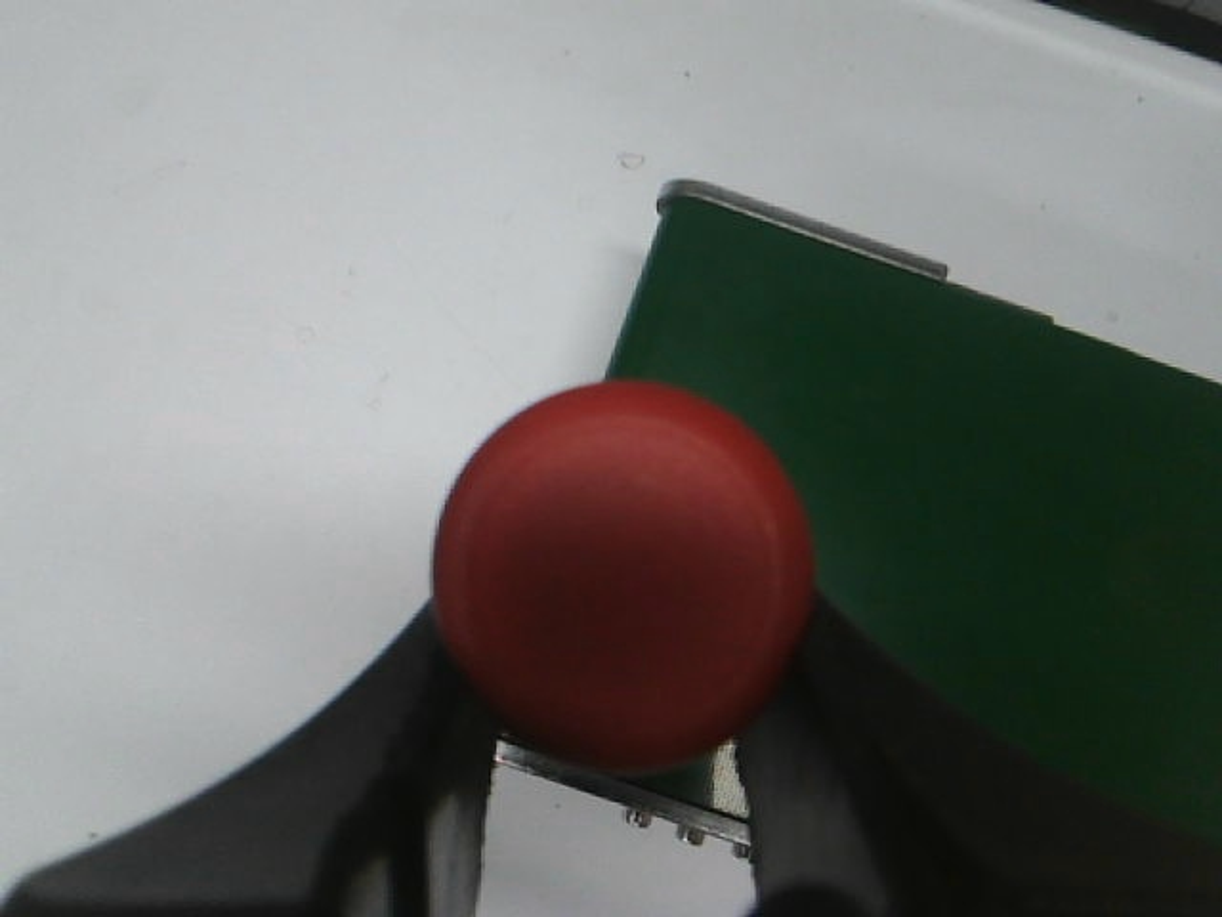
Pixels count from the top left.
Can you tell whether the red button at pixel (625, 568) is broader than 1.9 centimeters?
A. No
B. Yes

B

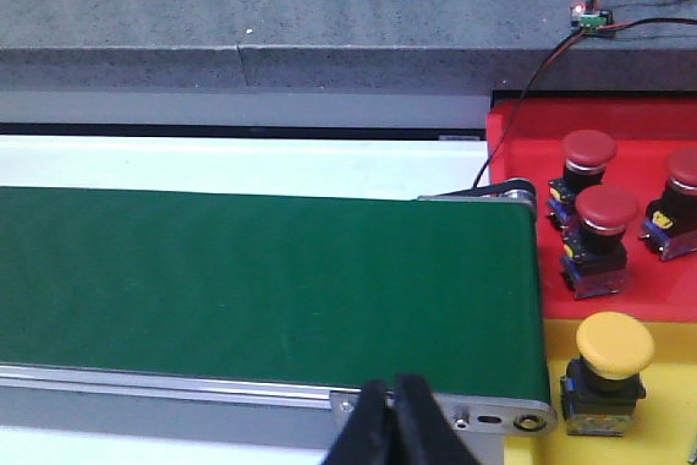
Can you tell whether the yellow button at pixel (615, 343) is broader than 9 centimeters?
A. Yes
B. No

B

